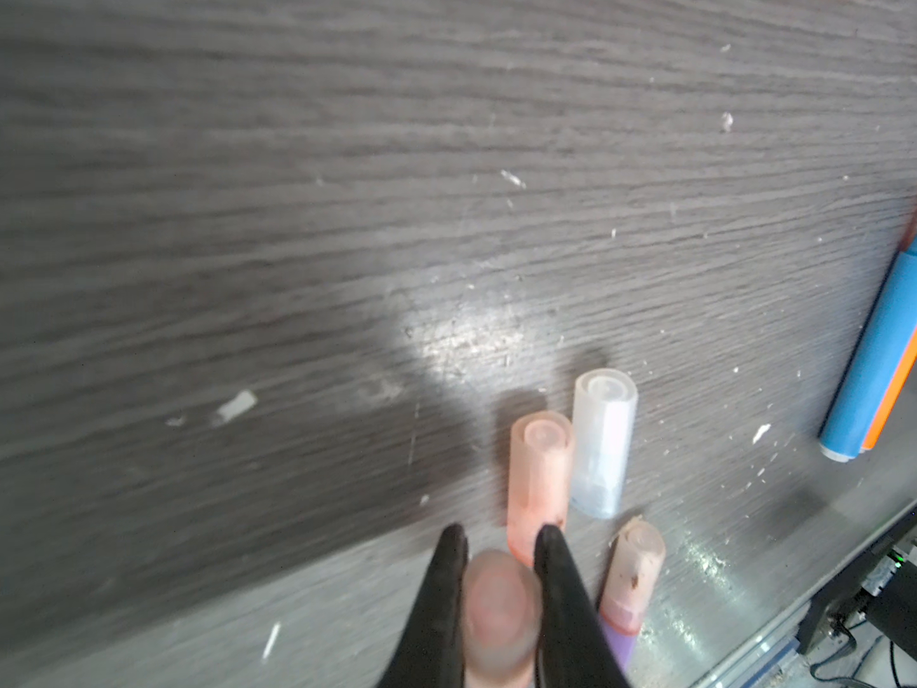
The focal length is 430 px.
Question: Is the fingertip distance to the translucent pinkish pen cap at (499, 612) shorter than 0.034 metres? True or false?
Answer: True

